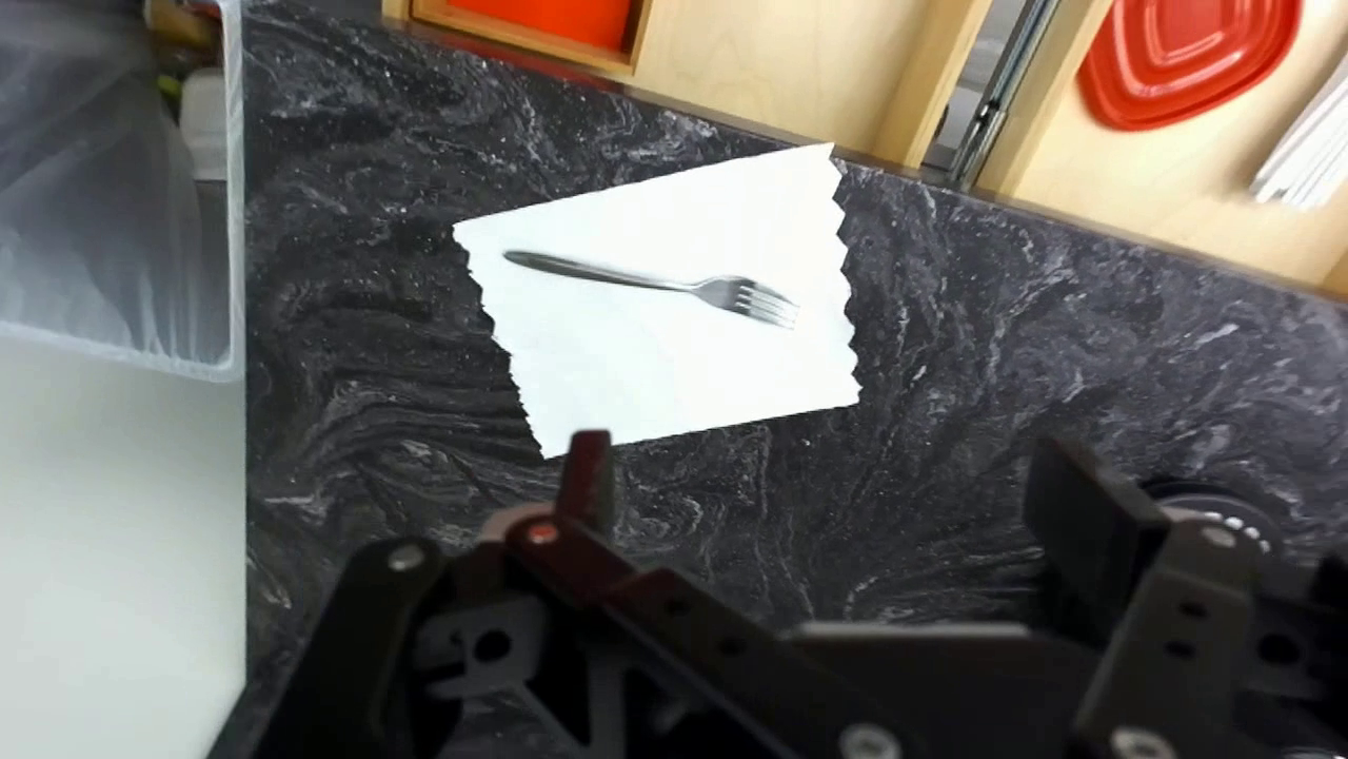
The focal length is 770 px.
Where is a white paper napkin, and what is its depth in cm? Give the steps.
Pixel: (653, 365)
Edge pixels: (493, 334), (842, 273)
Size in pixels = sqrt((842 - 493)^2 + (334 - 273)^2) = 354 px
Physical size ≈ 24.4 cm
Distance from the camera = focal length * physical size / size in pixels = 770 * 24.4 / 354 = 53.1 cm
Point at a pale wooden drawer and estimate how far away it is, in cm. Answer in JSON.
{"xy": [778, 62], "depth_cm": 59.7}
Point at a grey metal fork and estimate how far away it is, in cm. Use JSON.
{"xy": [633, 280], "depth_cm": 52.1}
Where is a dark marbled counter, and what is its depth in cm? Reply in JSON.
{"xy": [371, 423], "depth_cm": 57.9}
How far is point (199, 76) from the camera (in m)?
1.01
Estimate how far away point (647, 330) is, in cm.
54.1
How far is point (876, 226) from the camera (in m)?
0.51
